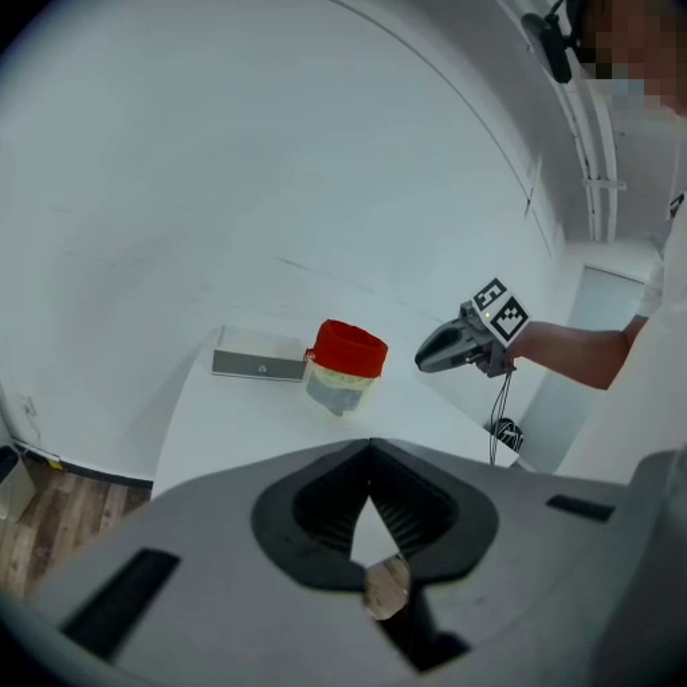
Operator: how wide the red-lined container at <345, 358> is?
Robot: 16.6 centimeters
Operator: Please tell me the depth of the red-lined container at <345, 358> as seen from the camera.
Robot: 43.5 centimeters
